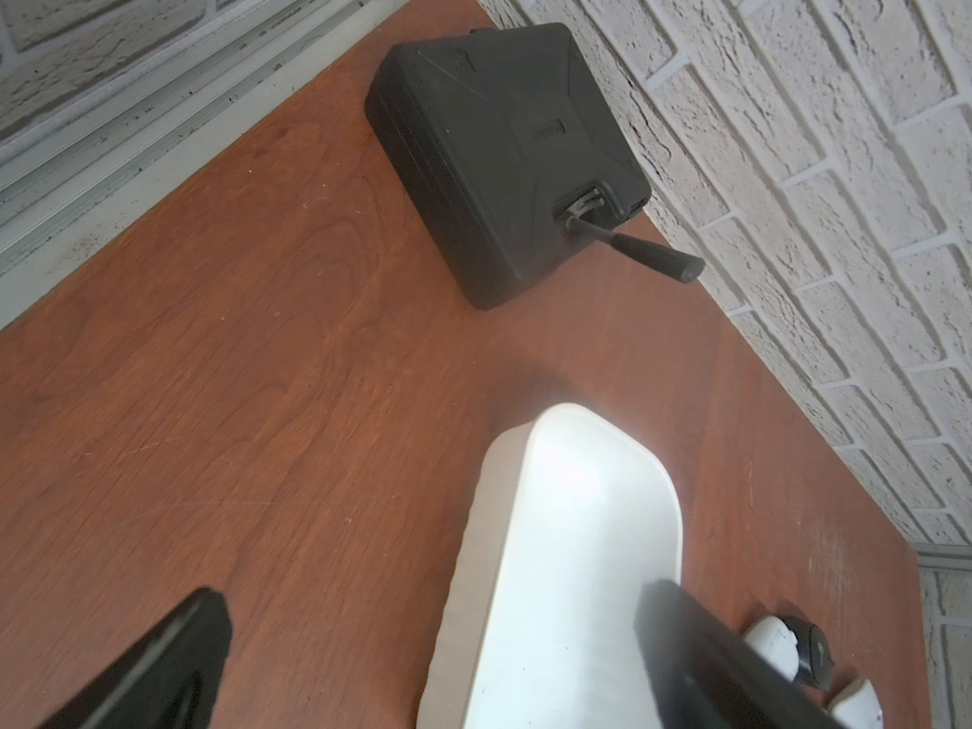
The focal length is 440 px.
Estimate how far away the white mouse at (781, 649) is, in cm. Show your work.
Real size ≈ 5.8 cm
Opposite edges: (755, 623), (798, 666)
Apparent size = √((798 - 755)² + (666 - 623)²) = 61 px
Depth = focal length × real size / apparent size = 440 × 5.8 / 61 = 41.8 cm
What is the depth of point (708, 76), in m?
0.443
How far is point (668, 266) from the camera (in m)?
0.297
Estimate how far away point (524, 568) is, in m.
0.328
